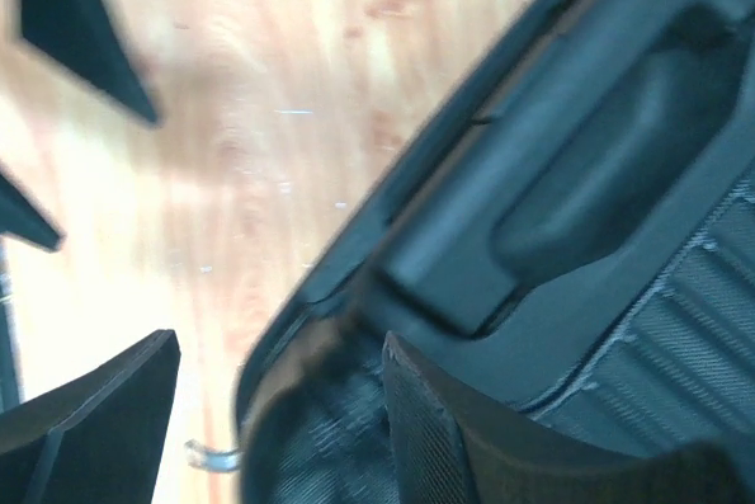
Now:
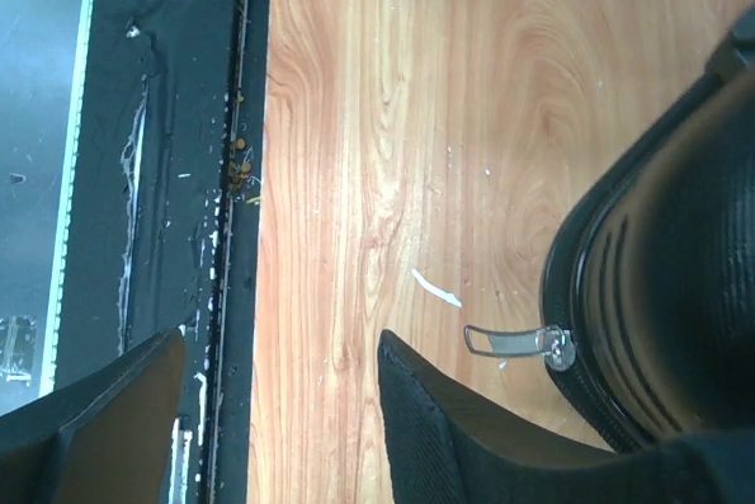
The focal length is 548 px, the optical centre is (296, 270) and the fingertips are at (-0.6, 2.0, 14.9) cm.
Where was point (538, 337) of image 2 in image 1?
[234, 459]
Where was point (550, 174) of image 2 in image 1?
[253, 269]
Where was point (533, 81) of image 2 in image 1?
[233, 192]
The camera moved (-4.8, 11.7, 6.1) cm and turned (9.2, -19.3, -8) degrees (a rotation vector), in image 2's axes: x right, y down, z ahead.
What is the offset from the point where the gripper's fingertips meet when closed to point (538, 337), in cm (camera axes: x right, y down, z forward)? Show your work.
In image 1: (234, 459)
Lens distortion: small
With the camera's turn undone = (234, 459) rotated by (-9.2, 19.3, 8) degrees = (388, 569)
Shift in y = 569 - 337 = 232 px
Pixels from centre = 569 - 270 = 299 px
Depth = (focal length * move down - pixels from centre * move ahead) / shift = (548 * 11.7 - 299 * 6.1) / 232 = (6411.6 - 1823.9) / 232 = 4587.7 / 232 = 19.8 cm
Right of the camera = (x - centre x) * depth / focal length = (538 - 296) * 19.8 / 548 = 8.7 cm
Down from the camera = (y - centre y) * depth / focal length = (337 - 270) * 19.8 / 548 = 2.4 cm
From the fingertips = (right, down, depth) - fingertips = (8.7, 2.4, 19.8) - (-0.6, 2.0, 14.9) = (9.3, 0.4, 4.9) cm
Is that point where the fingertips would close? no
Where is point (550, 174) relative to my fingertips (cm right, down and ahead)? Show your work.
In image 1: (253, 269)
Lens distortion: small
With the camera's turn undone = (253, 269) rotated by (-9.2, 19.3, 8) degrees = (436, 367)
Shift in y = 367 - 174 = 193 px
Pixels from centre = 367 - 270 = 97 px
Depth = (focal length * move down - pixels from centre * move ahead) / shift = (548 * 11.7 - 97 * 6.1) / 193 = (6411.6 - 591.7) / 193 = 5819.9 / 193 = 30.2 cm
Right of the camera = (x - centre x) * depth / focal length = (550 - 296) * 30.2 / 548 = 14.0 cm
Down from the camera = (y - centre y) * depth / focal length = (174 - 270) * 30.2 / 548 = -5.3 cm
From the fingertips = (right, down, depth) - fingertips = (14.0, -5.3, 30.2) - (-0.6, 2.0, 14.9) = (14.6, -7.3, 15.3) cm
Is that point where the fingertips would close? no
